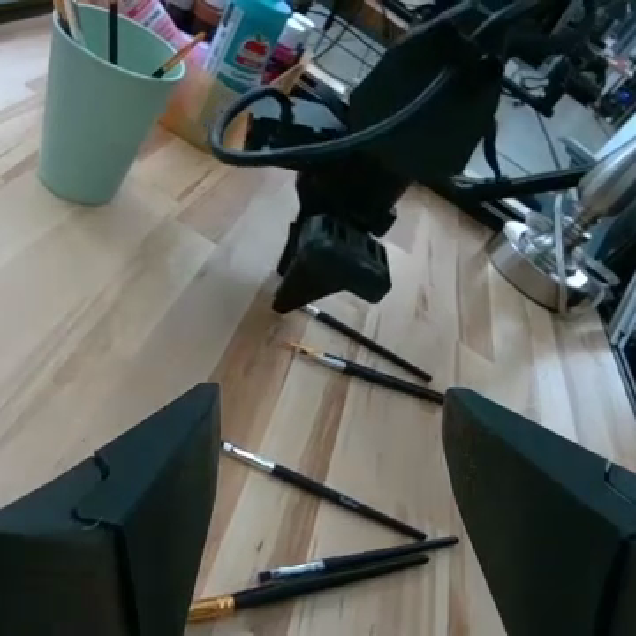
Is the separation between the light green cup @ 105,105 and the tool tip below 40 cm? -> Yes.
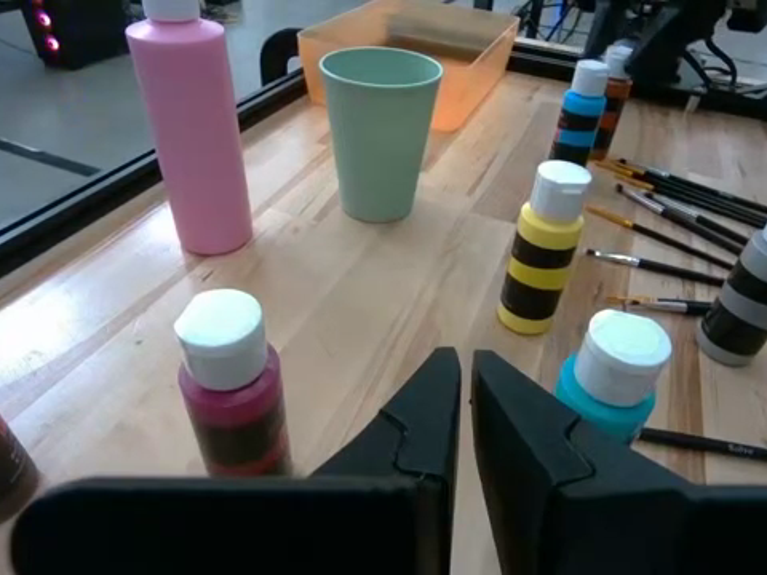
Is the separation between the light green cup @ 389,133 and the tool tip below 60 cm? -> Yes.
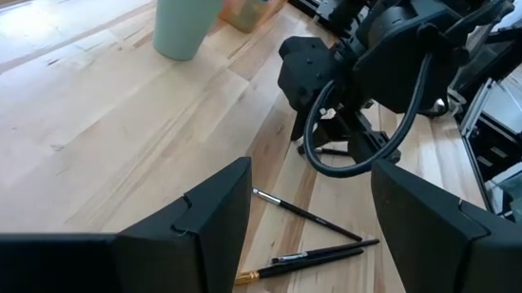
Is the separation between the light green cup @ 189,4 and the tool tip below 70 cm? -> Yes.
